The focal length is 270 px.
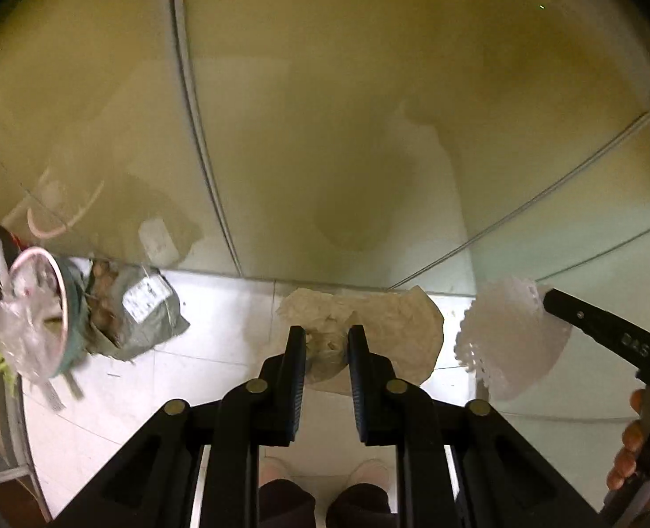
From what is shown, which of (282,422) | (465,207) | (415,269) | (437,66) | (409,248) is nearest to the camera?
(282,422)

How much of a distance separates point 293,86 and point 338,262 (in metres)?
0.343

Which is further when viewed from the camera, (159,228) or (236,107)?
(159,228)

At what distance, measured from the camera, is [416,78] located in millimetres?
141

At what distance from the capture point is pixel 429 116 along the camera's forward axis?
0.171 metres

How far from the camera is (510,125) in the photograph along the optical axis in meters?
0.159

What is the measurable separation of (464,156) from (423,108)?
7.0 cm

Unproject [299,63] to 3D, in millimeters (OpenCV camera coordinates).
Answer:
(-16, -126, 135)

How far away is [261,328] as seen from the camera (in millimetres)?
524

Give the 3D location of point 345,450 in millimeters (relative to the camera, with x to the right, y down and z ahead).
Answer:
(48, 449, 538)

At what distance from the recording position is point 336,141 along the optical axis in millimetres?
209

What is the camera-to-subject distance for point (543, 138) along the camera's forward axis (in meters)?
0.157

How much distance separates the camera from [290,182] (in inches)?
10.53

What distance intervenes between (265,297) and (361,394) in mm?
491

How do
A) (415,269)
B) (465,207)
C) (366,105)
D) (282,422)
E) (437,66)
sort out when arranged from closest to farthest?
(282,422), (437,66), (366,105), (465,207), (415,269)

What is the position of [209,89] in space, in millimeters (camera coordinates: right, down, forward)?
(-82, -123, 150)

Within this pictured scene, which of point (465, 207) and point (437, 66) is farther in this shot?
point (465, 207)

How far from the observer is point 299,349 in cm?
9.6

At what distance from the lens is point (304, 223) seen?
0.350 metres

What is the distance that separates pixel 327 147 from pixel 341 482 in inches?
28.30

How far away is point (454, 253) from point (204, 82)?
0.417 metres

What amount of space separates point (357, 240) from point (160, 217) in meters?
0.290
